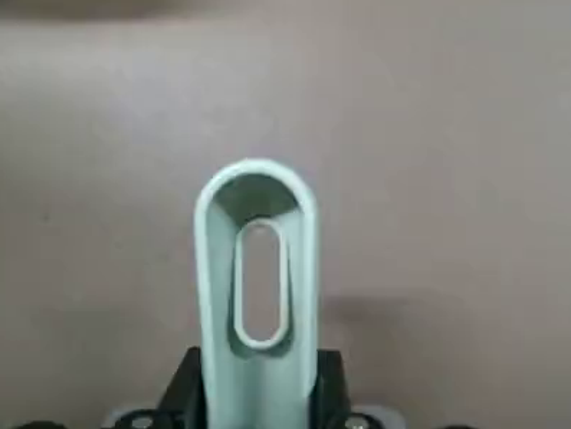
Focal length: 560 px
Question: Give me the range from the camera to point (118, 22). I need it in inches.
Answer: The depth is 10.5 in.

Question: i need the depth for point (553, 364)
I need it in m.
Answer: Somewhere near 0.224 m.

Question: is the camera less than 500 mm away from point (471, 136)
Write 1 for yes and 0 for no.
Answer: 1

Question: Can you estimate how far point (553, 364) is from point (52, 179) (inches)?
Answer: Around 9.1 in, point to point.

